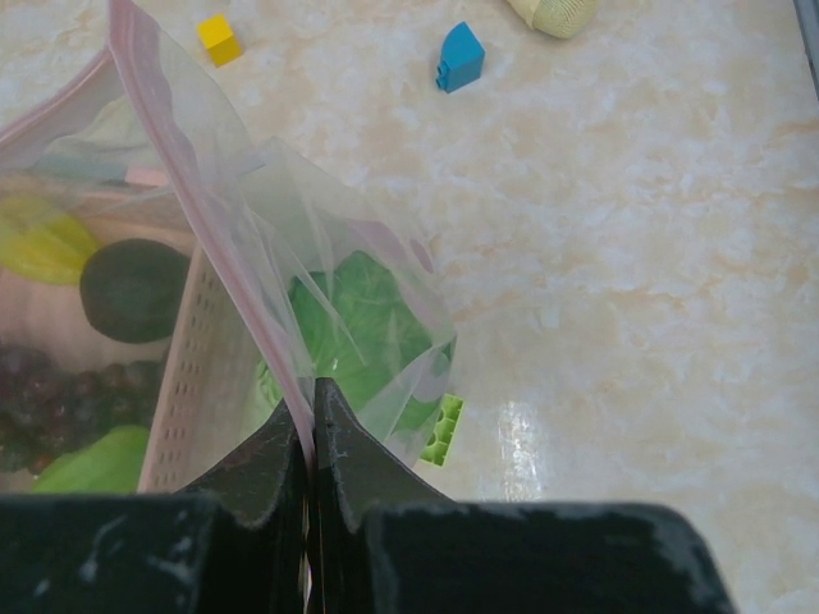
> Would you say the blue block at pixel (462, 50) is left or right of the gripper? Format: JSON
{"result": "right"}
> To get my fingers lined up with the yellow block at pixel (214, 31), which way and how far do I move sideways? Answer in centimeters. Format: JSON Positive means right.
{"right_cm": -8.8}
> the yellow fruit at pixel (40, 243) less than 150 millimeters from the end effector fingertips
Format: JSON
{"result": false}
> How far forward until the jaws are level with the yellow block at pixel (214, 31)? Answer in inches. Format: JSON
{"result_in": 14.9}
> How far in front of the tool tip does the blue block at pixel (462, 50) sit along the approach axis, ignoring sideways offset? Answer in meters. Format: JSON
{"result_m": 0.327}
